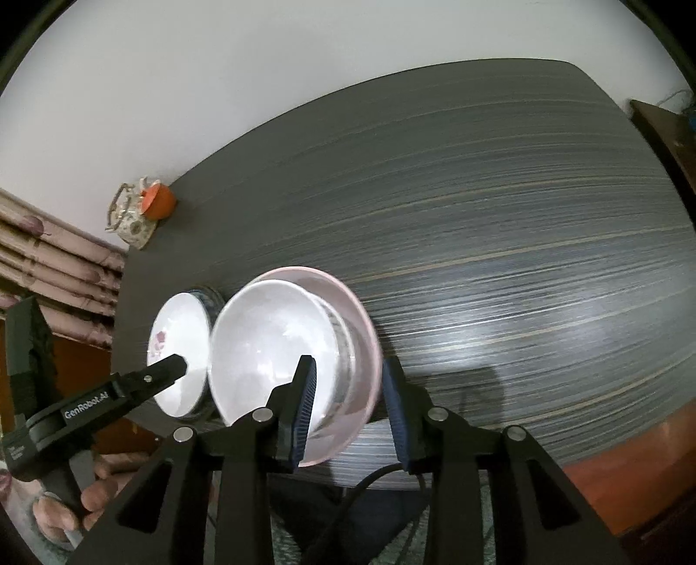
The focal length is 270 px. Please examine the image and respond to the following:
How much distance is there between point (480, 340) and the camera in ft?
0.696

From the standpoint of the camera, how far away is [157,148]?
1.443ft

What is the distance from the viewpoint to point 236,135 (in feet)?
1.521

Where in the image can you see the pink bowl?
(360, 343)

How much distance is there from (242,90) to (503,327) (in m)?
0.551

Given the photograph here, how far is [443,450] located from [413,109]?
405 mm

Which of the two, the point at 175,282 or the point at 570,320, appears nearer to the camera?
the point at 570,320

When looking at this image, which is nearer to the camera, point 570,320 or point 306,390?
point 306,390

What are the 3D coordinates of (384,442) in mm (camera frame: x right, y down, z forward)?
(34, 139, 219)

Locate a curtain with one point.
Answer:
(56,260)

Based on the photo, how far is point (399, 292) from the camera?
0.822 feet

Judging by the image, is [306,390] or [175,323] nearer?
[306,390]

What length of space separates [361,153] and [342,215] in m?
0.100

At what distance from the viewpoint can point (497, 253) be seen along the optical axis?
0.226m

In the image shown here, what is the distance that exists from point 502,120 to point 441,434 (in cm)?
37.5

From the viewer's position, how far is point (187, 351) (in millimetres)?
340

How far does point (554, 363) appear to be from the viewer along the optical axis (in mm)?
180

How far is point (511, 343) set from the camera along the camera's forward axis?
7.92 inches

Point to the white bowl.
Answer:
[269,347]

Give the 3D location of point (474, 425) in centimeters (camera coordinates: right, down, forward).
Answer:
(11.0, 11.5, 19.3)
